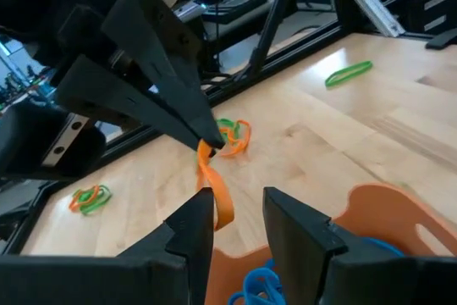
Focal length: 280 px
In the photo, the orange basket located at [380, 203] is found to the right of the gripper.
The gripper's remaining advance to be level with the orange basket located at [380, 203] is 6 cm.
